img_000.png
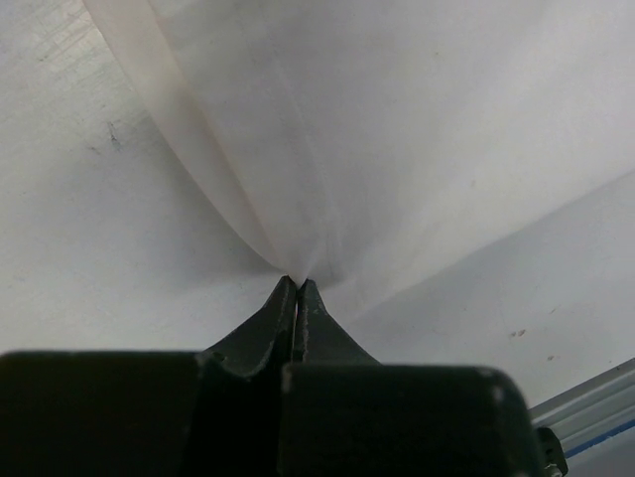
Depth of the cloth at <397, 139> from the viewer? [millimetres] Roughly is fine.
around 137 mm
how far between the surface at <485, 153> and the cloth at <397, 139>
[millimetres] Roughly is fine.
around 37 mm
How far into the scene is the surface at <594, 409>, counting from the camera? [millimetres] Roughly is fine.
around 273 mm
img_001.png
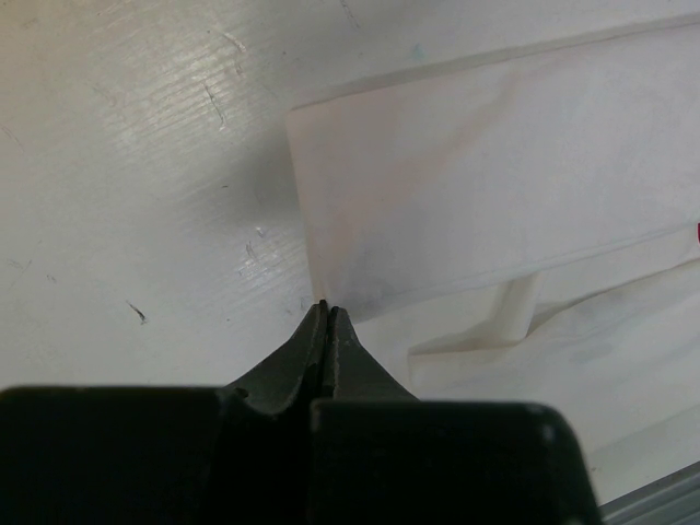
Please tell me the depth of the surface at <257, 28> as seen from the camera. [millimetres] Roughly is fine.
around 166 mm
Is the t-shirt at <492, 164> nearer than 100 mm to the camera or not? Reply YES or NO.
NO
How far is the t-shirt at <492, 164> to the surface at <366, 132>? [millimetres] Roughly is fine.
around 61 mm
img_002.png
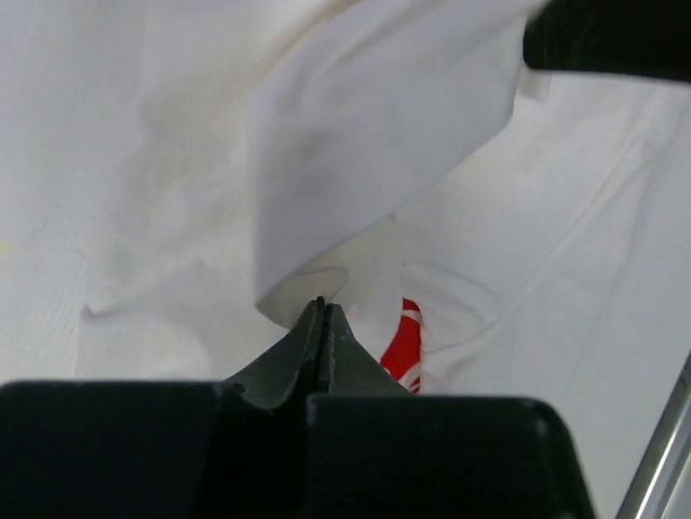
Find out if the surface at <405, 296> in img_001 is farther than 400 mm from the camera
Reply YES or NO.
NO
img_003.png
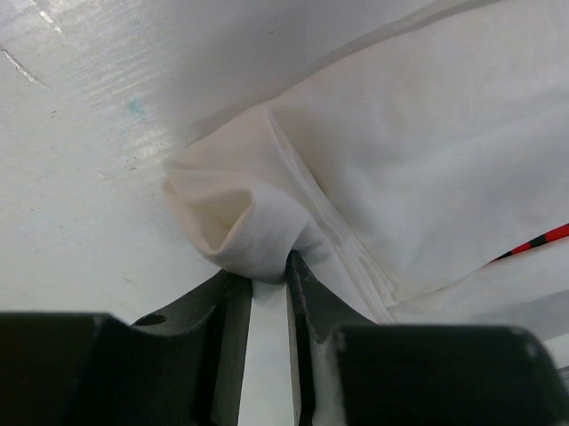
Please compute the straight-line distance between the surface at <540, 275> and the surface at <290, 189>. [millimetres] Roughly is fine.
around 160 mm
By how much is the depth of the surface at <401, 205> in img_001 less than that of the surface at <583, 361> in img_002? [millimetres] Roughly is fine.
40 mm
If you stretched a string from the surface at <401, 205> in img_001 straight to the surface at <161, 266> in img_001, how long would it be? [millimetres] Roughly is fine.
around 116 mm
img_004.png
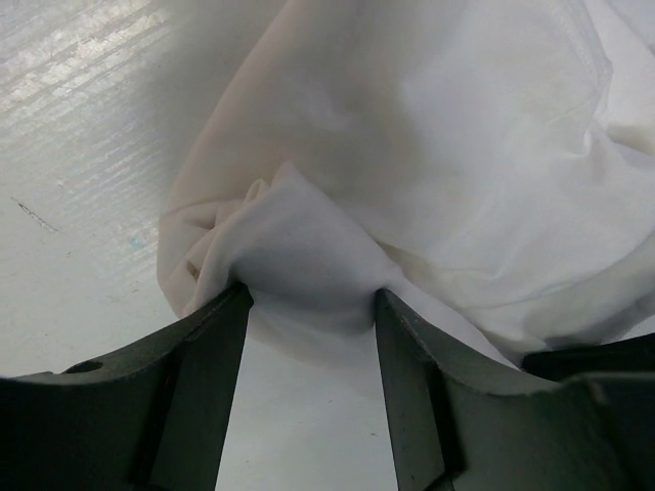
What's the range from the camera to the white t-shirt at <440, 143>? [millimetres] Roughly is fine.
around 158 mm
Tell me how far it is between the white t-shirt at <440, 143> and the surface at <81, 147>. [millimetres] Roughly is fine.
around 129 mm
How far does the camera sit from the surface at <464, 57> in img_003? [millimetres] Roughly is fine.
around 112 mm
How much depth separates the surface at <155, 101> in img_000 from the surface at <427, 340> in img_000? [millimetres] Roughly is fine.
around 84 mm
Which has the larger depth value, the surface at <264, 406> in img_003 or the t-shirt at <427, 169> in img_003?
the surface at <264, 406> in img_003
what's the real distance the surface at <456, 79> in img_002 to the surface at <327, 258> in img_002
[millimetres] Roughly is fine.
around 97 mm
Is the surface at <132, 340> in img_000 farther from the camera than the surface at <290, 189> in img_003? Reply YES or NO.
YES
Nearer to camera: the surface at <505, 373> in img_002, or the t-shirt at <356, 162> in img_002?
the t-shirt at <356, 162> in img_002
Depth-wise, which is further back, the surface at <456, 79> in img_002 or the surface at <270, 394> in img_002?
the surface at <456, 79> in img_002
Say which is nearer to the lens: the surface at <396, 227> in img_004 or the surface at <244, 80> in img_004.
the surface at <244, 80> in img_004
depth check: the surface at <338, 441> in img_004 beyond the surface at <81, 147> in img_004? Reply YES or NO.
YES
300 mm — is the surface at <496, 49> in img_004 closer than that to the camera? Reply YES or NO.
YES
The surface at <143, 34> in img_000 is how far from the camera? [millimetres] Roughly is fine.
around 106 mm
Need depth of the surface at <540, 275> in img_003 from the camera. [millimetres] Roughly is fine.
around 194 mm
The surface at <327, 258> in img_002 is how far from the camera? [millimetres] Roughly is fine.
around 202 mm
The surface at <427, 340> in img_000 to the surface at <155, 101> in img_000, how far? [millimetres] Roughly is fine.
around 164 mm
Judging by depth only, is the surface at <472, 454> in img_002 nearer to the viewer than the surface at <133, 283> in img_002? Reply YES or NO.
YES
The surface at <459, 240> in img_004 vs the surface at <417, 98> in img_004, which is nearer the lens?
the surface at <417, 98> in img_004
